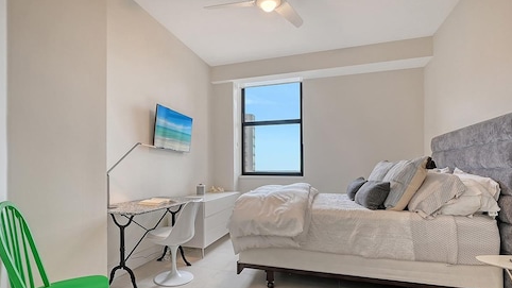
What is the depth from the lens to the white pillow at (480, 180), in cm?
194.5
